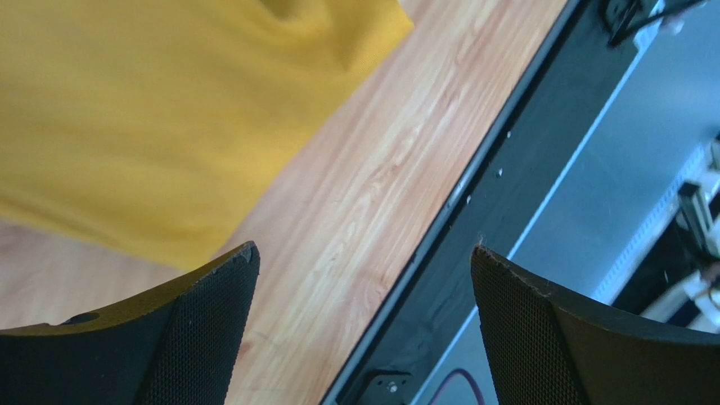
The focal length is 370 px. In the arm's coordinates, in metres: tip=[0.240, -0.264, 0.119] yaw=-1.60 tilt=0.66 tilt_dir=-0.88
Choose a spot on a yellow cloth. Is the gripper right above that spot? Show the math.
Yellow cloth: at (169, 94)
Spot straight below the gripper: (277, 167)
Error right in the picture ≈ -0.054 m
Error up in the picture ≈ 0.051 m
Picture right, in the arm's axes = (cos(yaw), sin(yaw)) = (cos(-1.60), sin(-1.60)) = (-0.029, -1.000)
Picture up, in the arm's axes = (-sin(yaw), cos(yaw)) = (1.000, -0.029)
Move = error right × picture right + error up × picture up = -0.054 × (-0.029, -1.000) + 0.051 × (1.000, -0.029) = (0.053, 0.053) m
Target = tip + move = (0.240, -0.264) + (0.053, 0.053) = (0.293, -0.211) m
Length of the move = √(0.053² + 0.053²) = 0.075 m
Lined up (within 0.02 m)? 0.075 ≥ 0.02, so no
